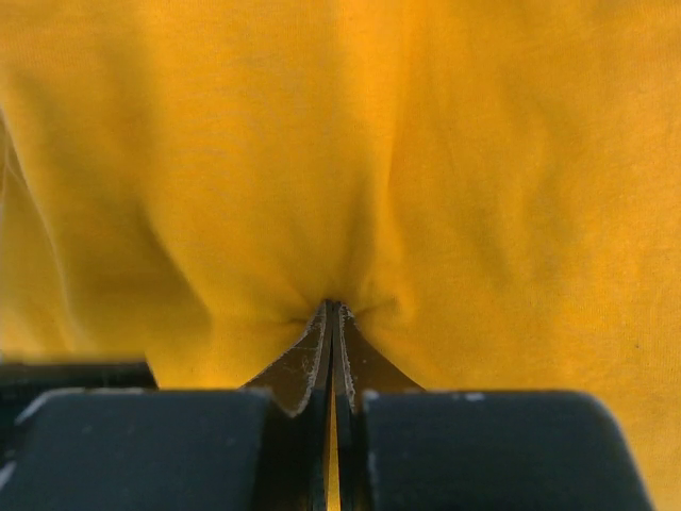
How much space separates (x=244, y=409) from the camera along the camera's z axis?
0.109ft

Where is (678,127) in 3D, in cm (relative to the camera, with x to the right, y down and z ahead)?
(9.9, -3.8, 12.0)

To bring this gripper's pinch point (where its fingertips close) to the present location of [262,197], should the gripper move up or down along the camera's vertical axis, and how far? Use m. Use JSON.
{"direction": "up", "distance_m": 0.040}

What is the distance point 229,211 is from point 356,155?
0.147ft

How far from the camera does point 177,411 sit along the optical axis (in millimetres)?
33

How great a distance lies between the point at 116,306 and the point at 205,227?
0.148ft

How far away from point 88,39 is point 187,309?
91 millimetres

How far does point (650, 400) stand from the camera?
13.7 centimetres

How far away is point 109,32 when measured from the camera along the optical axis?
127 mm

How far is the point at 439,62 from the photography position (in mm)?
126

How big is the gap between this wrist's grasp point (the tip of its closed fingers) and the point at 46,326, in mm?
104

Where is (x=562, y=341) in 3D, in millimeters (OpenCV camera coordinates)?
(73, 28, 135)

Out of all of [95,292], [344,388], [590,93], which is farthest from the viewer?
[95,292]

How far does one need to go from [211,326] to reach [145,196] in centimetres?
4.9

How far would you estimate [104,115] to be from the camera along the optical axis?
13.3 cm

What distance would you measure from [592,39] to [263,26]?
0.315 ft

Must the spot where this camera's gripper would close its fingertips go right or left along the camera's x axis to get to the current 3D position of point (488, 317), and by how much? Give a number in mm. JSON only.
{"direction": "right", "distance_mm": 52}

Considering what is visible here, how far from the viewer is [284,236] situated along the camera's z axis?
137 mm

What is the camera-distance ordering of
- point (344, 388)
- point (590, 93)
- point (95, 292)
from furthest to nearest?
1. point (95, 292)
2. point (590, 93)
3. point (344, 388)

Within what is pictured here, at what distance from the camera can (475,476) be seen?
0.098 feet

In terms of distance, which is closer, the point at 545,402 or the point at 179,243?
the point at 545,402

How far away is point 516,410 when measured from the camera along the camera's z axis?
1.29 inches

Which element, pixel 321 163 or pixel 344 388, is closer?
pixel 344 388

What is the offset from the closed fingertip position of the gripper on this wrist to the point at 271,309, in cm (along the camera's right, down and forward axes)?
(-2.1, -0.2, -0.5)

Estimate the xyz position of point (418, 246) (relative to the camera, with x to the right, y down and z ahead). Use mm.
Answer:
(26, -3, 136)
